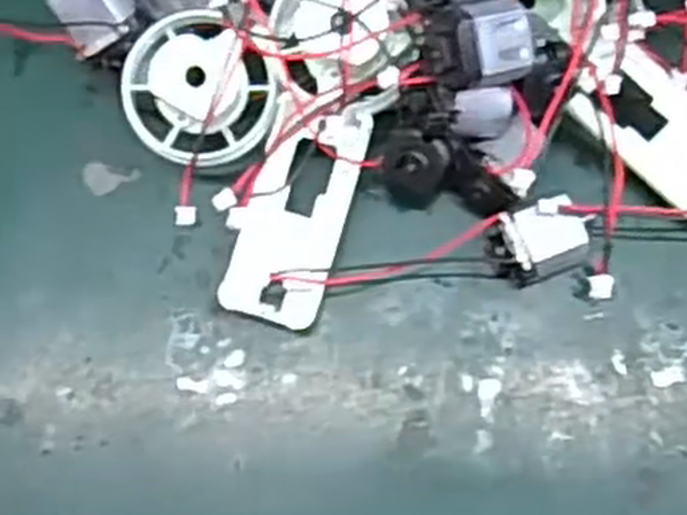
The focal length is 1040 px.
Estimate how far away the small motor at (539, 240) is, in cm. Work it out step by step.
Edges: (493, 257), (587, 221)
Real span: about 2.6 cm
Apparent span = sqrt((587 - 493)^2 + (257 - 221)^2) = 101 px
Distance from the camera = focal length * real span / apparent span = 1040 * 2.6 / 101 = 26.8 cm
